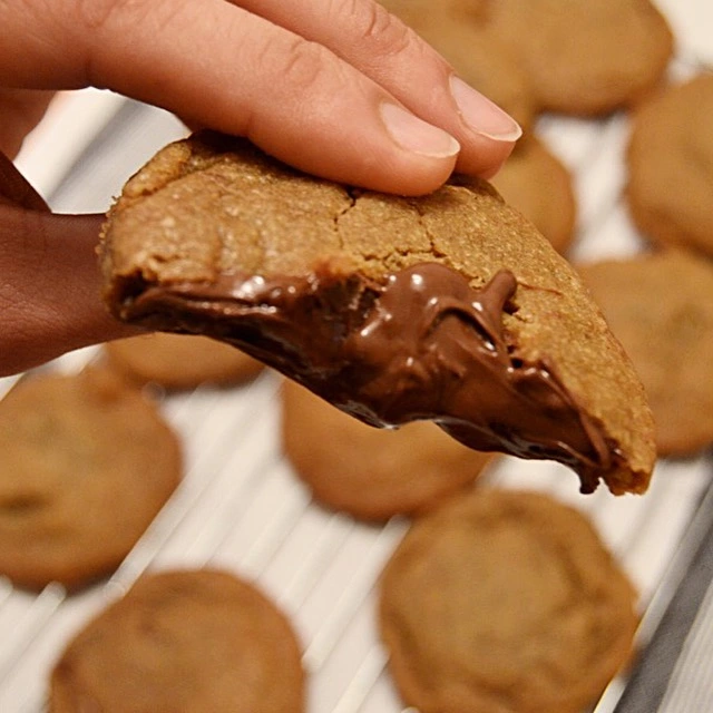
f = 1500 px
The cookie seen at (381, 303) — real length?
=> 7.2 cm
